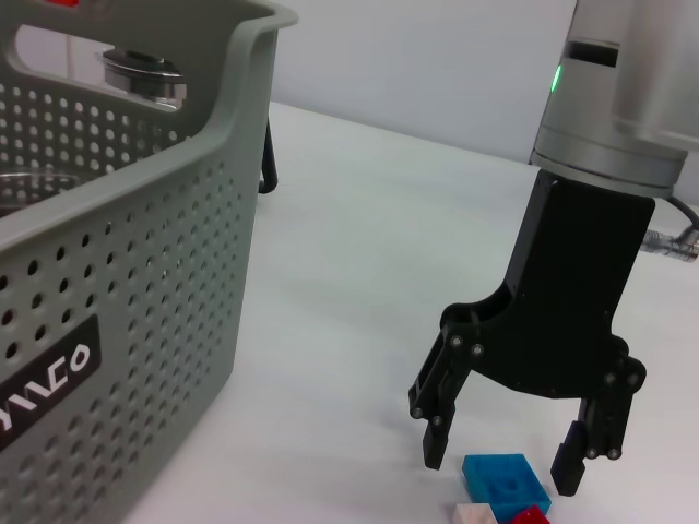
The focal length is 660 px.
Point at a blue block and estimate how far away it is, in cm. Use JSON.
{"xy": [504, 480], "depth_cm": 31.5}
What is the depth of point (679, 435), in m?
0.38
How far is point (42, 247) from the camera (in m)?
0.17
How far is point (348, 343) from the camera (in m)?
0.41
